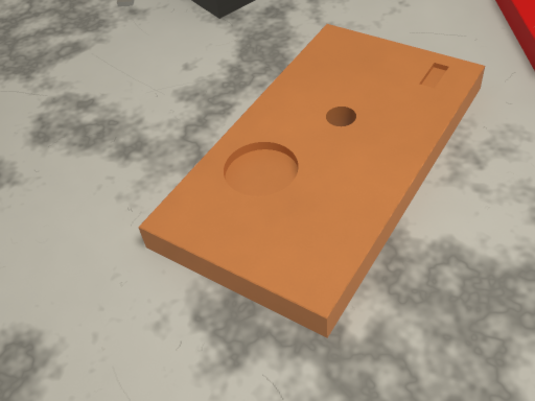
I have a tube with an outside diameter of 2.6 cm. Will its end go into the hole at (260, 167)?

Yes

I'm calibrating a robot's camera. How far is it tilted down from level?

Approximately 48°

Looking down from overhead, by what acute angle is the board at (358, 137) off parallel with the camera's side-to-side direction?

Approximately 58°

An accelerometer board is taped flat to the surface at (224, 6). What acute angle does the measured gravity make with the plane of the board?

Approximately 0°

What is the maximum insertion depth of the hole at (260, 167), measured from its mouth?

Approximately 0.6 cm

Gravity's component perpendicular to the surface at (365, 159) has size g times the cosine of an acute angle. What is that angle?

Approximately 0°

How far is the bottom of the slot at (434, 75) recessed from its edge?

Approximately 0.4 cm

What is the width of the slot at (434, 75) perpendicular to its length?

Approximately 1.0 cm

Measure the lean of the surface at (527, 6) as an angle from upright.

Approximately 90°

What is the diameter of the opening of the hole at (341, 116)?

Approximately 1.8 cm

